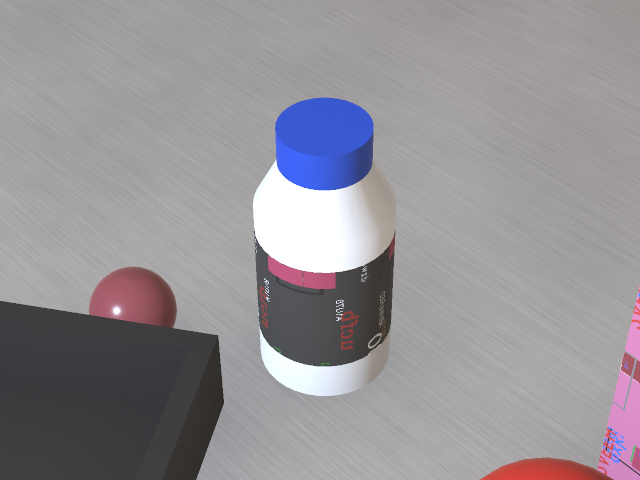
Question: From the viewpoint of this shot, is the spot at pixel (318, 340) under 67 cm away? Reply YES or NO.
Answer: YES.

Question: From the viewpoint of this shot, is the bottle at pixel (324, 251) under 16 cm away? Reply YES or NO.
Answer: NO.

Question: From the viewpoint of this shot, is the spot at pixel (37, 384) under 100 cm away? Reply YES or NO.
Answer: YES.

